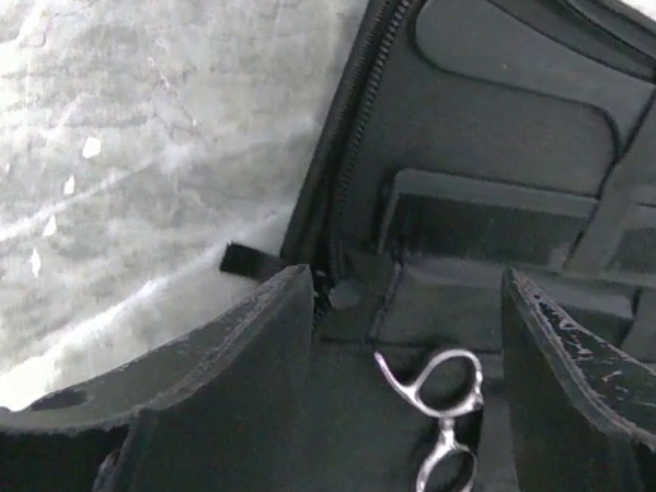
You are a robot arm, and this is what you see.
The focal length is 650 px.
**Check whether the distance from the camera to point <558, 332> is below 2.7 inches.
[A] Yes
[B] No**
B

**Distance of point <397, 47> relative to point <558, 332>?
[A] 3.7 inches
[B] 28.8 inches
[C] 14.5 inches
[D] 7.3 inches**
A

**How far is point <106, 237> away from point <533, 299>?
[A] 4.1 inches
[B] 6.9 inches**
A

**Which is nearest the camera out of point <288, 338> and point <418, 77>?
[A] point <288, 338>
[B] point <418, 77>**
A

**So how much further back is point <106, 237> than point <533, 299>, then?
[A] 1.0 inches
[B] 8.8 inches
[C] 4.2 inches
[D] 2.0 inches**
D

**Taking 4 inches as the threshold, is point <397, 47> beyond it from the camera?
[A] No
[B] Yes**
B

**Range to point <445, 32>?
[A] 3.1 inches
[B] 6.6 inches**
B

